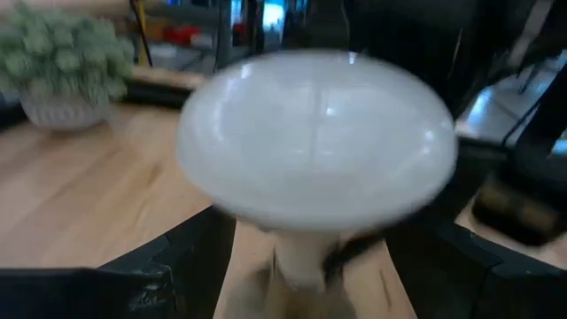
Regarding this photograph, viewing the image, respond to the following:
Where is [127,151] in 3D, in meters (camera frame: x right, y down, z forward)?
(-0.202, -0.014, 0.362)

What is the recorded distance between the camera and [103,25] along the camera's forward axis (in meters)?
0.368

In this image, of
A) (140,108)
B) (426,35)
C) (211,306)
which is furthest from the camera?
(140,108)

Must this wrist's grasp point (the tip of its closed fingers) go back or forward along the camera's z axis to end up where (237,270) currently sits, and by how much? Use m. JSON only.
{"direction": "forward", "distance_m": 0.130}

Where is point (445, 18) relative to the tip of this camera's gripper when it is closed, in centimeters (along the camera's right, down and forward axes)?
(5.5, -7.8, 0.6)

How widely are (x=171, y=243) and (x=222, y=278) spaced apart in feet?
0.099

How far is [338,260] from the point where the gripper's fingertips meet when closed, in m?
0.030

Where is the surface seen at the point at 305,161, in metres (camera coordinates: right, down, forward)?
(0.005, 0.000, 0.078)

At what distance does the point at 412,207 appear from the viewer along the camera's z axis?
0.247ft

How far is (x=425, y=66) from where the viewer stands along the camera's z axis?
0.132m

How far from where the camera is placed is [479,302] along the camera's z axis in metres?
0.061

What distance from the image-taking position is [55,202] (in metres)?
0.276

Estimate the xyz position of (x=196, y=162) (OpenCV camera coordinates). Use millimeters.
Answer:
(-25, 0, 81)

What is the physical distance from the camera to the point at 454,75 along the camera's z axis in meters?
0.127

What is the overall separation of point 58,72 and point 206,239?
1.180ft

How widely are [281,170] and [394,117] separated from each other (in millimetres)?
39

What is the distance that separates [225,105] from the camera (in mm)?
92

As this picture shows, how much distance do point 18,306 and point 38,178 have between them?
35.1cm

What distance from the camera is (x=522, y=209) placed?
0.434 feet

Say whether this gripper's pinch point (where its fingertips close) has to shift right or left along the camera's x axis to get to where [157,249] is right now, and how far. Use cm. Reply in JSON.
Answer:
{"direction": "left", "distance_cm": 3.9}

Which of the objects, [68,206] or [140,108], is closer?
[68,206]

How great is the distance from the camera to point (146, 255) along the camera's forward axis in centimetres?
6.2

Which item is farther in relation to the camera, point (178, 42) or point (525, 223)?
point (178, 42)

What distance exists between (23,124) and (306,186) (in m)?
0.480

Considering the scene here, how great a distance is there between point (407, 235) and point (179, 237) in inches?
2.61

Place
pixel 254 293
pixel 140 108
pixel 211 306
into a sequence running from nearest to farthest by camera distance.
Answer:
1. pixel 211 306
2. pixel 254 293
3. pixel 140 108

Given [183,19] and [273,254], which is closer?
[273,254]
